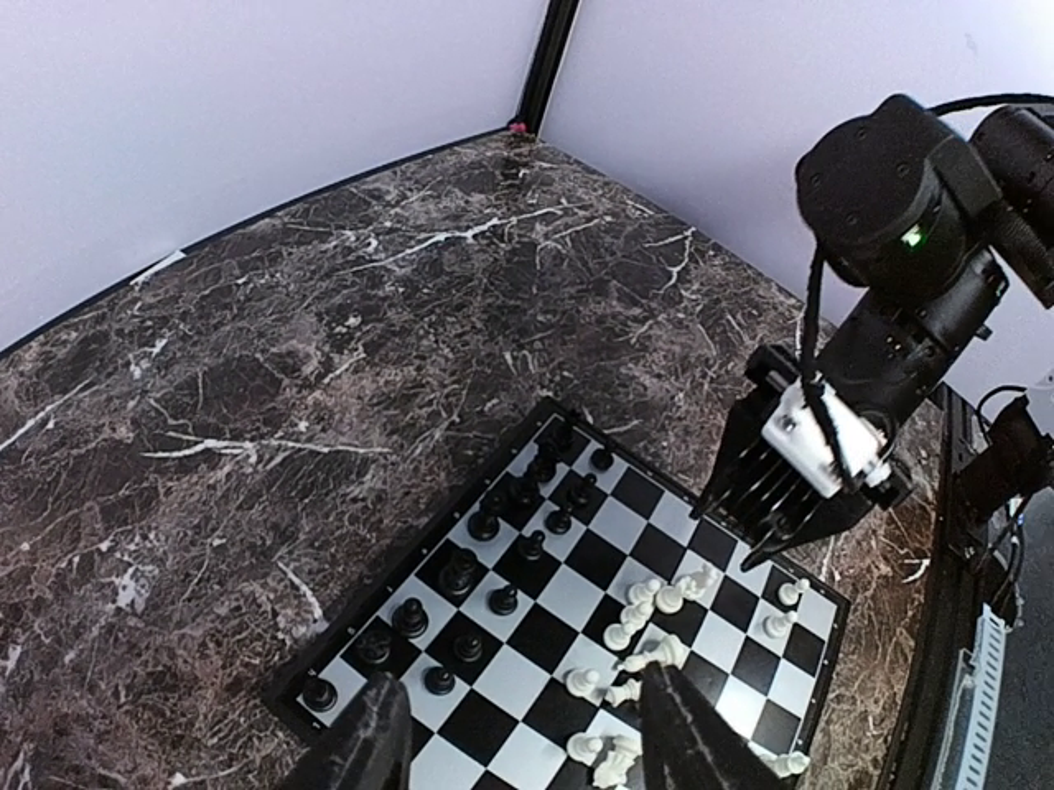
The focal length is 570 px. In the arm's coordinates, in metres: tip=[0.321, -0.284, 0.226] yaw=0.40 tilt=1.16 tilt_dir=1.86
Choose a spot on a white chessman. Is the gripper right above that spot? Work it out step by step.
White chessman: at (671, 649)
Going straight down, the gripper lands at: (426, 768)
Offset right in the picture ≈ 0.131 m
Offset up in the picture ≈ 0.065 m
Picture right, in the arm's axes = (cos(yaw), sin(yaw)) = (cos(0.40), sin(0.40)) = (0.921, 0.389)
Picture up, in the arm's axes = (-sin(yaw), cos(yaw)) = (-0.389, 0.921)
Move = offset right × picture right + offset up × picture up = 0.131 × (0.921, 0.389) + 0.065 × (-0.389, 0.921) = (0.095, 0.111) m
Target = tip + move = (0.321, -0.284) + (0.095, 0.111) = (0.416, -0.173) m
Length of the move = √(0.095² + 0.111²) = 0.146 m
Lined up (within 0.02 m)? 0.146 ≥ 0.02, so no
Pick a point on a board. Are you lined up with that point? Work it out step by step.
Board: at (499, 731)
Going straight down, the gripper lands at: (426, 768)
Offset right in the picture ≈ 0.036 m
Offset up in the picture ≈ 0.022 m
Picture right, in the arm's axes = (cos(yaw), sin(yaw)) = (cos(0.40), sin(0.40)) = (0.921, 0.389)
Picture up, in the arm's axes = (-sin(yaw), cos(yaw)) = (-0.389, 0.921)
Move = offset right × picture right + offset up × picture up = 0.036 × (0.921, 0.389) + 0.022 × (-0.389, 0.921) = (0.025, 0.034) m
Target = tip + move = (0.321, -0.284) + (0.025, 0.034) = (0.346, -0.250) m
Length of the move = √(0.025² + 0.034²) = 0.042 m
Lined up (within 0.02 m)? 0.042 ≥ 0.02, so no
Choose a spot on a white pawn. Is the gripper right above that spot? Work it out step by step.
White pawn: at (788, 593)
Going straight down, the gripper lands at: (426, 768)
Offset right in the picture ≈ 0.237 m
Offset up in the picture ≈ 0.106 m
Picture right, in the arm's axes = (cos(yaw), sin(yaw)) = (cos(0.40), sin(0.40)) = (0.921, 0.389)
Picture up, in the arm's axes = (-sin(yaw), cos(yaw)) = (-0.389, 0.921)
Move = offset right × picture right + offset up × picture up = 0.237 × (0.921, 0.389) + 0.106 × (-0.389, 0.921) = (0.177, 0.190) m
Target = tip + move = (0.321, -0.284) + (0.177, 0.190) = (0.498, -0.094) m
Length of the move = √(0.177² + 0.190²) = 0.260 m
Lined up (within 0.02 m)? 0.260 ≥ 0.02, so no
